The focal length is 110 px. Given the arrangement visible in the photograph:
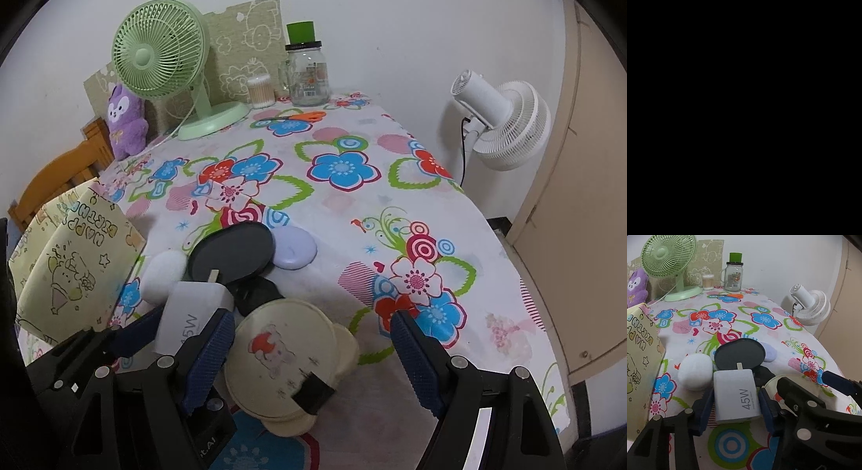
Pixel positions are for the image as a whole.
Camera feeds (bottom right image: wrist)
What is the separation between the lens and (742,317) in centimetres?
26.7

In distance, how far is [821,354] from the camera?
218 mm

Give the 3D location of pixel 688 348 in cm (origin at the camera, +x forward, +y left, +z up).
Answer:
(17.2, 9.4, 0.8)

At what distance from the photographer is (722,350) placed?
0.157 metres

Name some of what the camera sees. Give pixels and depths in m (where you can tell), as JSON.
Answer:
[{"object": "lilac case", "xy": [770, 352], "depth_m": 0.182}, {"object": "white floor fan", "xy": [811, 306], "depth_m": 0.559}, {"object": "dark oval lid", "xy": [739, 355], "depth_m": 0.153}, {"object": "glass jar", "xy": [733, 277]}, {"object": "green desk fan", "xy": [668, 265]}, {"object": "white pebble-shaped case", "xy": [695, 371], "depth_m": 0.123}]

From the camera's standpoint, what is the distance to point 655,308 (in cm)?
29.1

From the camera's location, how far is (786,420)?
62 millimetres

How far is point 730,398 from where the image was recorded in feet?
0.327

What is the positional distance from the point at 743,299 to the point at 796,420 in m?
0.392

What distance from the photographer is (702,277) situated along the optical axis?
401 millimetres

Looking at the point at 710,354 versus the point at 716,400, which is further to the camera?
the point at 710,354

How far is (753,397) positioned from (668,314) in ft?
1.041

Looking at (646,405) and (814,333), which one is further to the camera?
(814,333)

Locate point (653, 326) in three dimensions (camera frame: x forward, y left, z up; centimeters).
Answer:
(11.6, 12.7, 4.0)

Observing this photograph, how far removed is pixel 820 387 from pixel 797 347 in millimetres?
98

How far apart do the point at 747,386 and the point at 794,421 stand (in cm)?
6.1

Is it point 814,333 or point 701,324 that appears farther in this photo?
point 814,333

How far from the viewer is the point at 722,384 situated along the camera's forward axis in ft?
0.354
